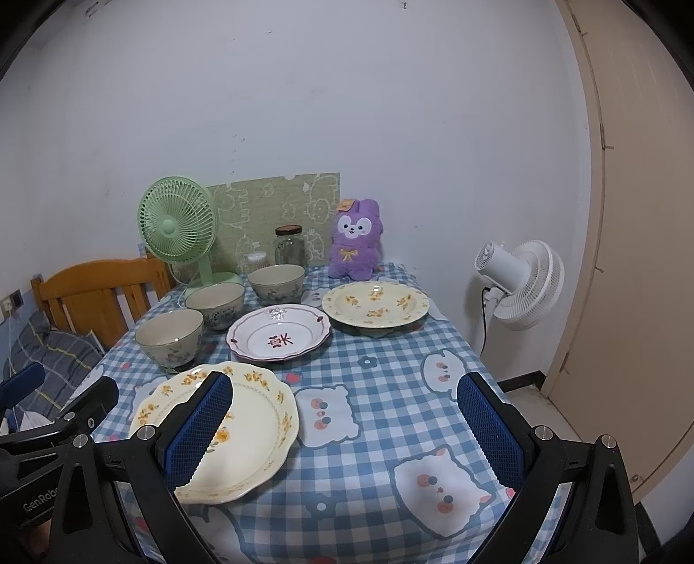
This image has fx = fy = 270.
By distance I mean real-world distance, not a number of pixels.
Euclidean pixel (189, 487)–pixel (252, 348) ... 10.3 inches
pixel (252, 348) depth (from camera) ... 16.6 inches
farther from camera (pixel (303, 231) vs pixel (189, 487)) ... pixel (303, 231)
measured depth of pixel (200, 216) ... 20.4 inches
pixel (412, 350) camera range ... 16.3 inches
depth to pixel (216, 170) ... 26.4 inches
